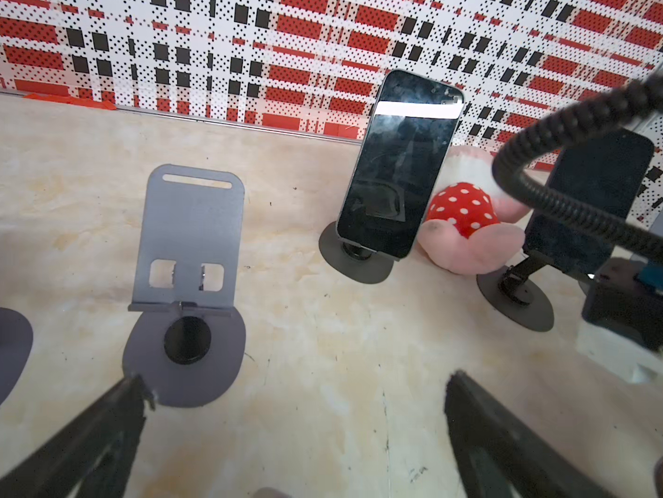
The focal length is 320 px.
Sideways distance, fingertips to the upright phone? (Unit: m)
0.09 m to the right

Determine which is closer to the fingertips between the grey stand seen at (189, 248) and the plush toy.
The grey stand

